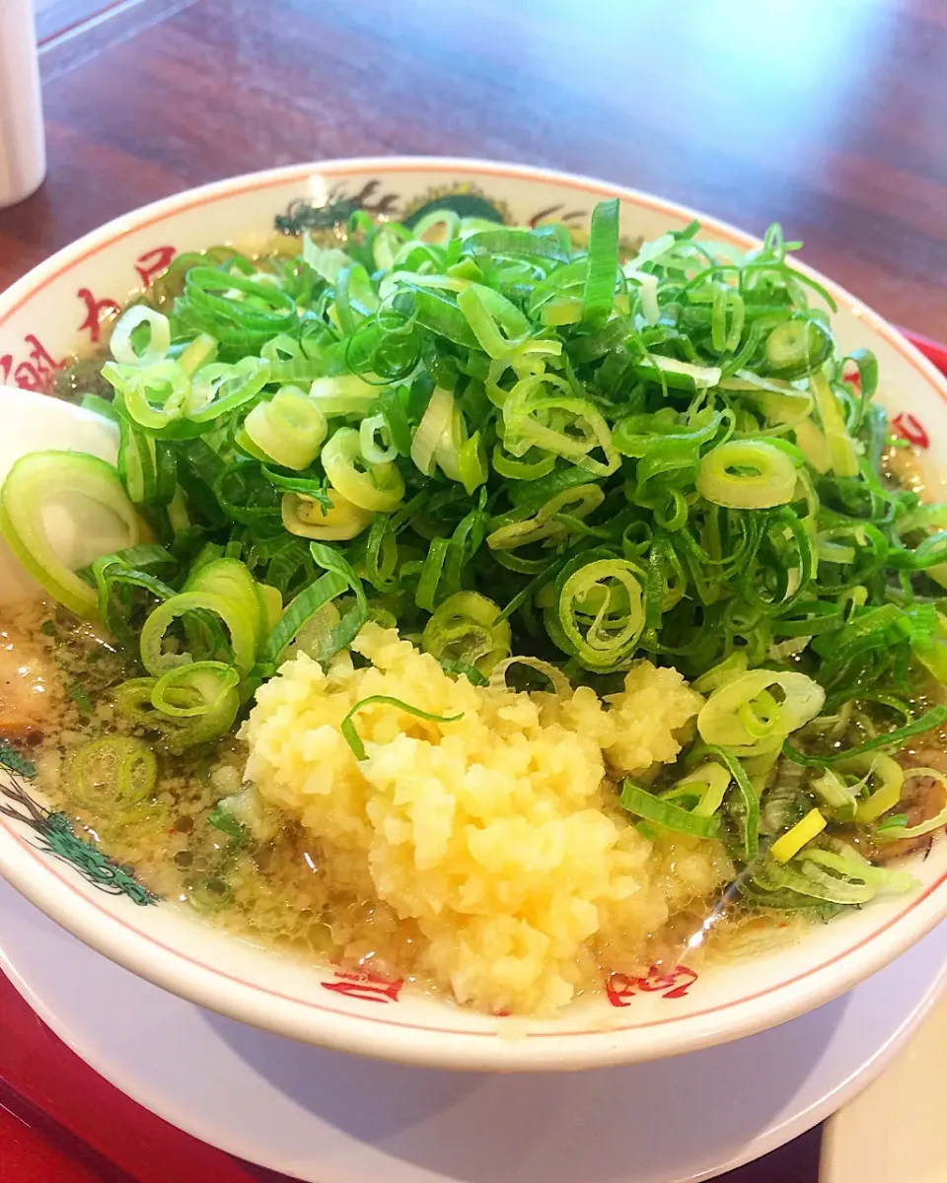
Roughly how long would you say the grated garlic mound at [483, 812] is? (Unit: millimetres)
90
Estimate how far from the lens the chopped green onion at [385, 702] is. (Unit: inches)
11.8
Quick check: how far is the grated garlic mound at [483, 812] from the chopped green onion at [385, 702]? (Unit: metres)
0.029
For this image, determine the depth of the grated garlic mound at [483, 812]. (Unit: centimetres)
29.2
